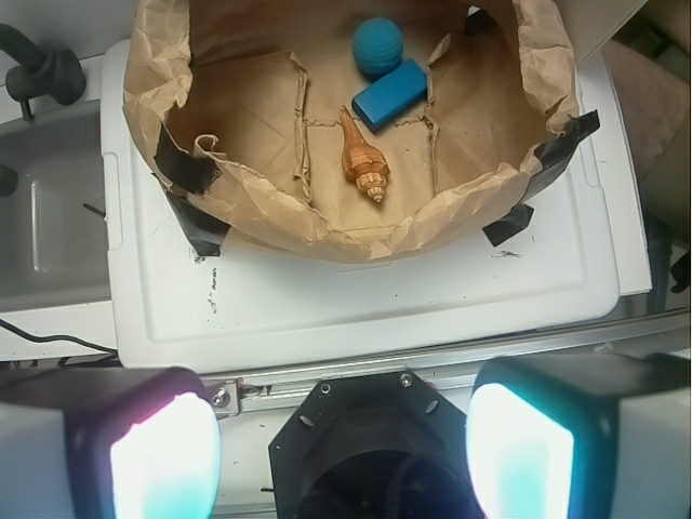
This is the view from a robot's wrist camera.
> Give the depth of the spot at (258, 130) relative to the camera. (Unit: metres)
0.292 m.
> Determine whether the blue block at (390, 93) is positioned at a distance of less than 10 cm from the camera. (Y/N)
N.
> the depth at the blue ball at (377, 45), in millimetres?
267 mm.
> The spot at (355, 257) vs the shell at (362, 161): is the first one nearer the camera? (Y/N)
Y.
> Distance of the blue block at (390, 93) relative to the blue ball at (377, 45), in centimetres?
3.7 cm.
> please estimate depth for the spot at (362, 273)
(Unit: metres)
0.285 m.
